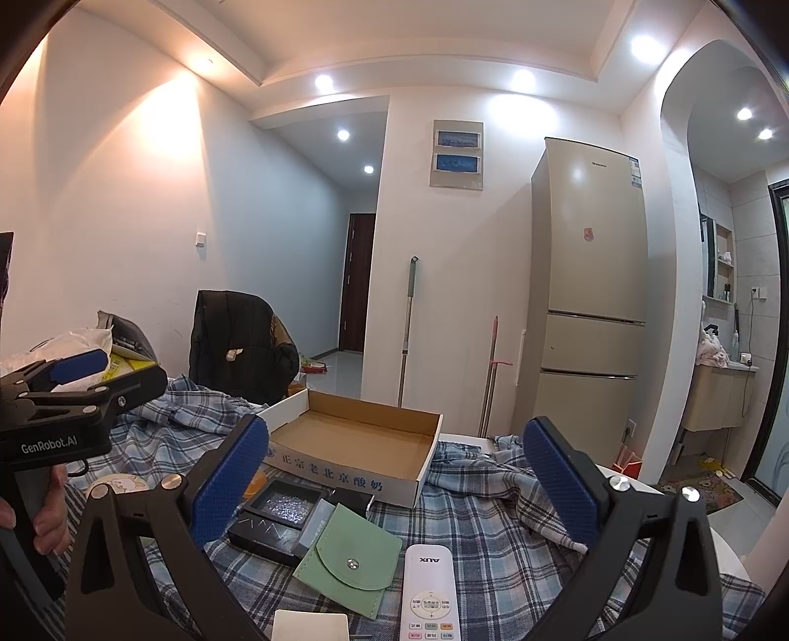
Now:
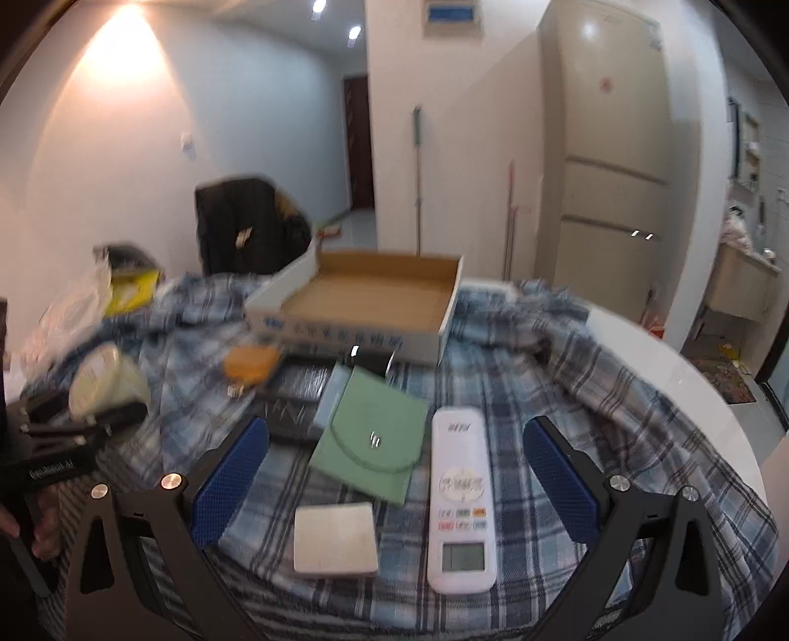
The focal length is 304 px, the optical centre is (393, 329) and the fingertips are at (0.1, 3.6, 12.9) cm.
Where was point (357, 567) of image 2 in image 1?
out of view
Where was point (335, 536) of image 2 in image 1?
[310, 635]
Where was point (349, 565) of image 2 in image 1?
out of view
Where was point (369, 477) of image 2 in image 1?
[345, 593]
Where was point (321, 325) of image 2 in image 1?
[308, 459]
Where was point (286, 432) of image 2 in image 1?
[271, 545]
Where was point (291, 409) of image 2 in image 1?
[276, 527]
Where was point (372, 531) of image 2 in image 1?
[346, 635]
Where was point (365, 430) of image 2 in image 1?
[344, 555]
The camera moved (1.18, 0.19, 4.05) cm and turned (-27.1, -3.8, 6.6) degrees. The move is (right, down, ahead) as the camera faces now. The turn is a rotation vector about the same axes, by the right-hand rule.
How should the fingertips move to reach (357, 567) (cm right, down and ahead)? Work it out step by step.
In image 1: out of view, so can't triangulate
Estimated depth: about 12.7 cm
Right of the camera: about -2.0 cm
Down from the camera: about 13.0 cm
From the fingertips = (right, down, depth) - fingertips = (-2.0, 13.0, 12.7) - (0.1, 3.6, 12.9) = (-2.1, 9.4, -0.2) cm
Between the fingers? no
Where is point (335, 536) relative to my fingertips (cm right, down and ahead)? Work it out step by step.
In image 1: (310, 635)
Lens distortion: too large to triangulate
Estimated depth: about 14.3 cm
Right of the camera: about -3.4 cm
Down from the camera: about 11.9 cm
From the fingertips = (right, down, depth) - fingertips = (-3.4, 11.9, 14.3) - (0.1, 3.6, 12.9) = (-3.5, 8.3, 1.4) cm
Between the fingers? no
